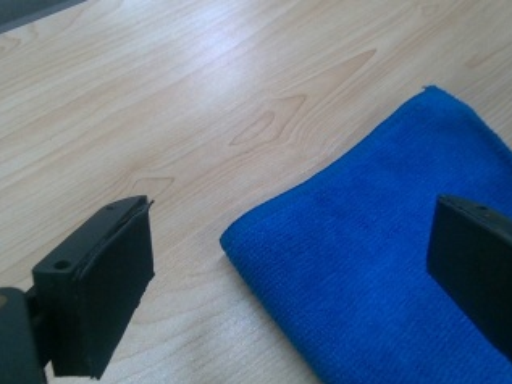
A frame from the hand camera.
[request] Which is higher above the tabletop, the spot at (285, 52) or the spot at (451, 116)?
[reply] the spot at (451, 116)
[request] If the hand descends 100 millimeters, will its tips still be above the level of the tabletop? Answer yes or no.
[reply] no
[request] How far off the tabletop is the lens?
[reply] 157 millimeters
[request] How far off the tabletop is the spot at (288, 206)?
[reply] 15 millimeters
